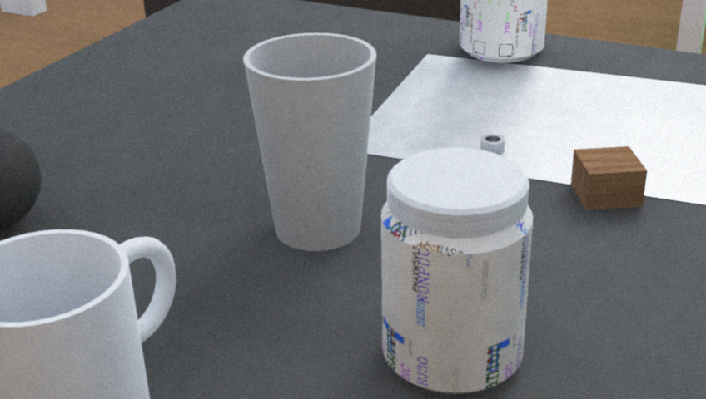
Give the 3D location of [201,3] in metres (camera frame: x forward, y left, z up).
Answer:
(1.028, 0.157, 0.203)

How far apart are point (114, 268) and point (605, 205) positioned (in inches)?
12.62

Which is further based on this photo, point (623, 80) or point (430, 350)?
point (623, 80)

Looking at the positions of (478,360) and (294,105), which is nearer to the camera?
(478,360)

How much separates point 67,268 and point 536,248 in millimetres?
274

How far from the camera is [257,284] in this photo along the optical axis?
56.6 centimetres

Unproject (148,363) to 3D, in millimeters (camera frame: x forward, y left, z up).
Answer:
(505, 104, -84)

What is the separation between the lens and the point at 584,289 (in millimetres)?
554

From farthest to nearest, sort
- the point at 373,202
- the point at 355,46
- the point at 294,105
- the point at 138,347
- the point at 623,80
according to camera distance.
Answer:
the point at 623,80, the point at 373,202, the point at 355,46, the point at 294,105, the point at 138,347

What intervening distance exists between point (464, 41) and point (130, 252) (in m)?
0.476

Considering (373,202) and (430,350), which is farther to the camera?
(373,202)

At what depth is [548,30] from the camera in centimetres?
281.5

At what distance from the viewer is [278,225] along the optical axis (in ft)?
1.972

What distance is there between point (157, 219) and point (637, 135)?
0.349 m

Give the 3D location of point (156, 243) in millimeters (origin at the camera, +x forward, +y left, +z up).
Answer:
(482, 96, -22)

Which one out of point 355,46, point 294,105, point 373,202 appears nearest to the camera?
point 294,105

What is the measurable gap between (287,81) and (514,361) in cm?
18.9

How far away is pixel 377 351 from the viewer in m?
0.509

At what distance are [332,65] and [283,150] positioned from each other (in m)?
0.071

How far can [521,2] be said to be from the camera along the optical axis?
32.58 inches

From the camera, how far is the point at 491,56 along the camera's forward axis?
85.2cm

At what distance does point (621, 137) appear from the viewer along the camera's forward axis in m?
0.722

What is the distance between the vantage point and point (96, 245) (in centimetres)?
46.2
